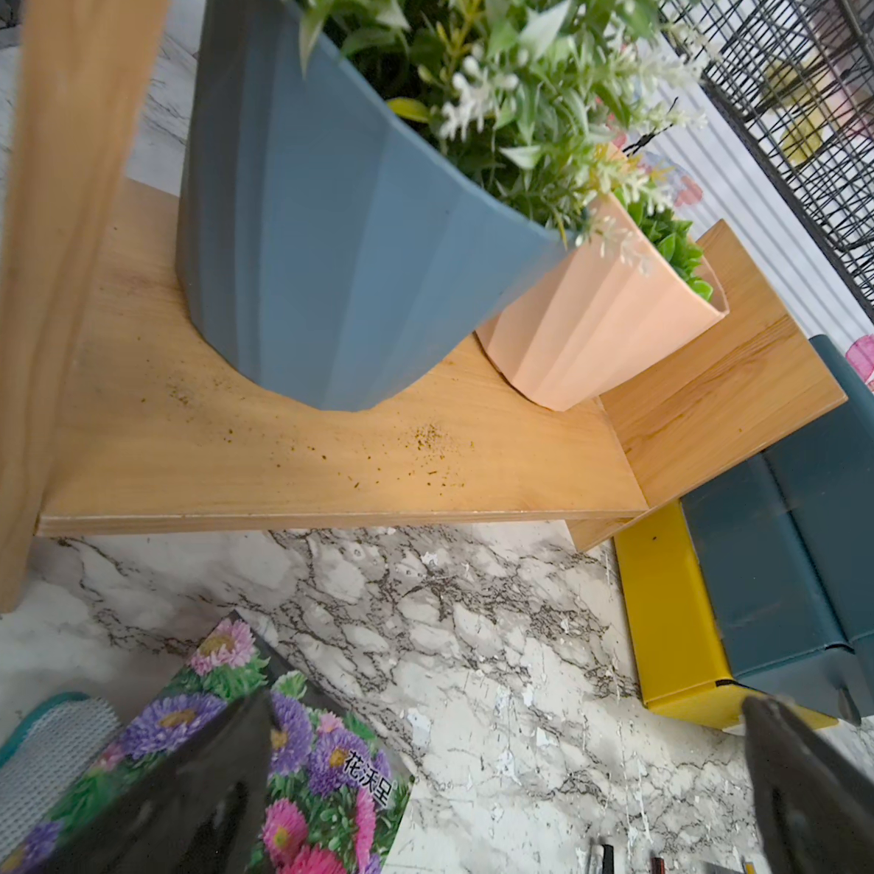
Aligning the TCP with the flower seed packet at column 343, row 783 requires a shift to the left.
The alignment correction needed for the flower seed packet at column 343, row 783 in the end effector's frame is 2.6 inches left and 4.8 inches down.
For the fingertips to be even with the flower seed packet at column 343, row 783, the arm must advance 2.4 inches.
